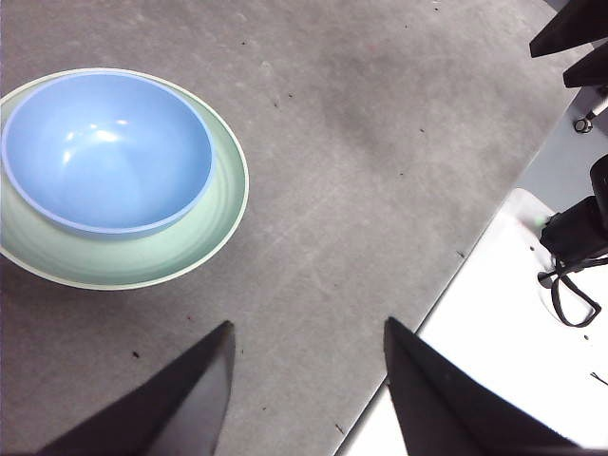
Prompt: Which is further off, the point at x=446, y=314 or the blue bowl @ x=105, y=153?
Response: The point at x=446, y=314

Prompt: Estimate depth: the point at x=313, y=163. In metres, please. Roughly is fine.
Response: Around 0.44 metres

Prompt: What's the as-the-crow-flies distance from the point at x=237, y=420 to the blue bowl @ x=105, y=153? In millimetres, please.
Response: Around 222 millimetres

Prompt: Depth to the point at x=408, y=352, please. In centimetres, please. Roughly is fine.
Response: Around 10 centimetres

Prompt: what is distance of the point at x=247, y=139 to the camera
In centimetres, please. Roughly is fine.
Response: Around 42 centimetres

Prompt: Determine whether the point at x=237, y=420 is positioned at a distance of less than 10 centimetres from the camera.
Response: No

